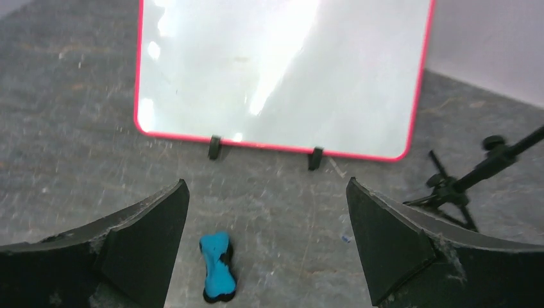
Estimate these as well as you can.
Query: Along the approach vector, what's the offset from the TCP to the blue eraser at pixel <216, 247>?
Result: approximately 0.046 m
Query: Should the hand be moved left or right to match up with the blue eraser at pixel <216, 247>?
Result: left
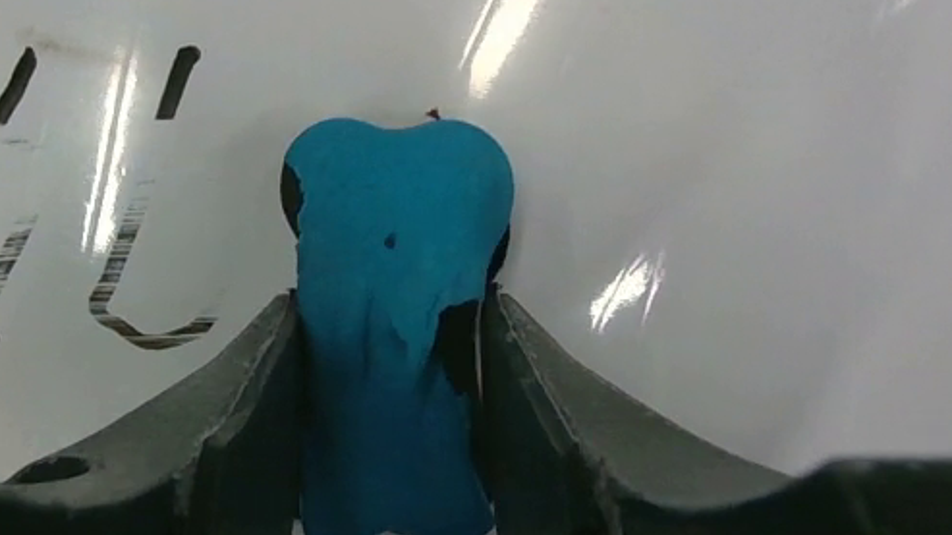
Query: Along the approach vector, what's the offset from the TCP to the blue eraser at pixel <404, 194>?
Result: approximately 0.006 m
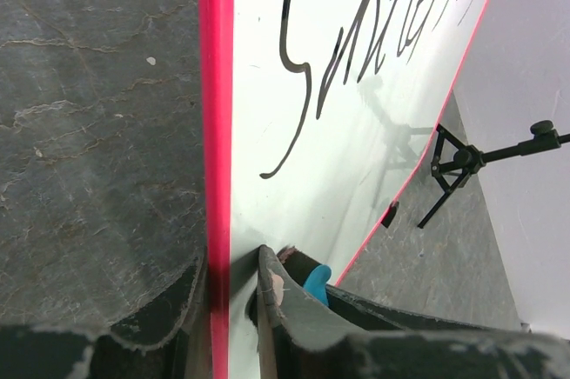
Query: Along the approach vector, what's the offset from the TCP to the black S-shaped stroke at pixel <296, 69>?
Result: approximately 0.023 m
